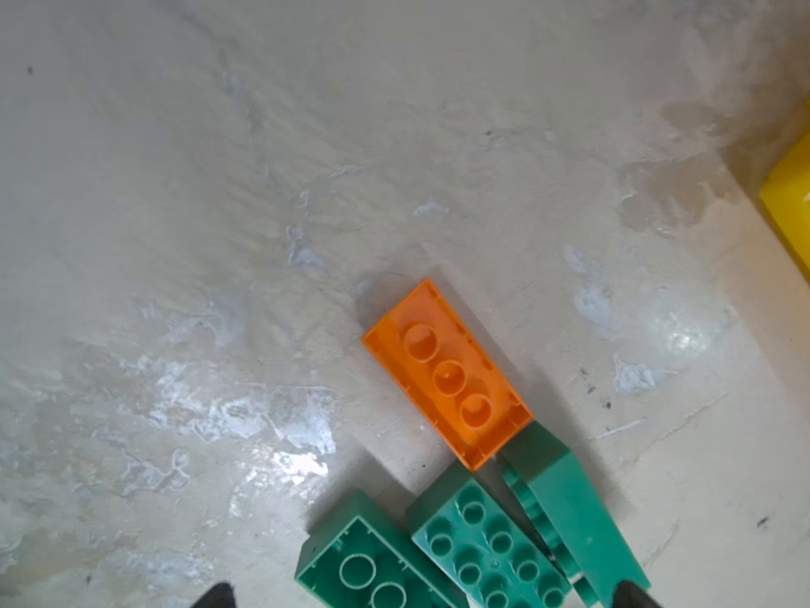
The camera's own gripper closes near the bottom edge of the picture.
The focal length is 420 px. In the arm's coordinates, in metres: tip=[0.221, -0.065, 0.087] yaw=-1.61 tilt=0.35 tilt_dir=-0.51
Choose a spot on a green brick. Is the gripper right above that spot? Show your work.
Green brick: at (460, 525)
Spot straight below the gripper: (389, 464)
Error right in the image ≈ 0.025 m
Error up in the image ≈ -0.016 m
Image right, in the arm's axes = (cos(yaw), sin(yaw)) = (cos(-1.61), sin(-1.61)) = (-0.039, -0.999)
Image up, in the arm's axes = (-sin(yaw), cos(yaw)) = (0.999, -0.039)
Move = error right × image right + error up × image up = 0.025 × (-0.039, -0.999) + (-0.016) × (0.999, -0.039) = (-0.017, -0.024) m
Target = tip + move = (0.221, -0.065) + (-0.017, -0.024) = (0.204, -0.089) m
Length of the move = √((-0.017)² + (-0.024)²) = 0.029 m
Lined up (within 0.02 m)? 0.029 ≥ 0.02, so no
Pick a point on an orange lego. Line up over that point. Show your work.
Orange lego: at (423, 344)
Spot straight below the gripper: (389, 464)
Error right in the image ≈ 0.012 m
Error up in the image ≈ 0.048 m
Image right, in the arm's axes = (cos(yaw), sin(yaw)) = (cos(-1.61), sin(-1.61)) = (-0.039, -0.999)
Image up, in the arm's axes = (-sin(yaw), cos(yaw)) = (0.999, -0.039)
Move = error right × image right + error up × image up = 0.012 × (-0.039, -0.999) + 0.048 × (0.999, -0.039) = (0.047, -0.014) m
Target = tip + move = (0.221, -0.065) + (0.047, -0.014) = (0.268, -0.079) m
Length of the move = √(0.047² + (-0.014)²) = 0.049 m
Lined up already (within 0.02 m)? 0.049 ≥ 0.02, so no
